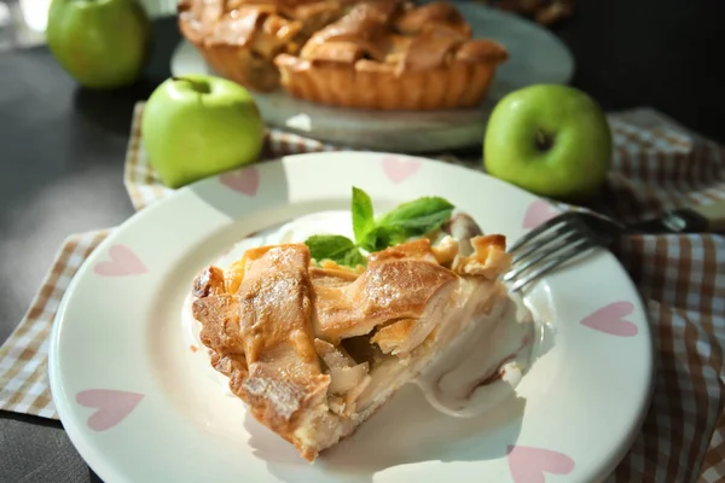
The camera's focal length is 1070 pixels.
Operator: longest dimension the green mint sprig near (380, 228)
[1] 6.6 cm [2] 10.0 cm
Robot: 1
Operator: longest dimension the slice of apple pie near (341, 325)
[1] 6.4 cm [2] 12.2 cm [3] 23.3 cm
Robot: 2
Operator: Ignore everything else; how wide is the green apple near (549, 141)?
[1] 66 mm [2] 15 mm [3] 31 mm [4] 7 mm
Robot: 1
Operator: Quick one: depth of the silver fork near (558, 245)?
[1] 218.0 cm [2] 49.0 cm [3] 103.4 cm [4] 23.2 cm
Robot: 2
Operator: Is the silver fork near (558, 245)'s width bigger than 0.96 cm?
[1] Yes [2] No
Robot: 1
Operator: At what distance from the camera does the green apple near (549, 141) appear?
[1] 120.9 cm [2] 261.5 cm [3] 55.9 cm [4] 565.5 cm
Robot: 3
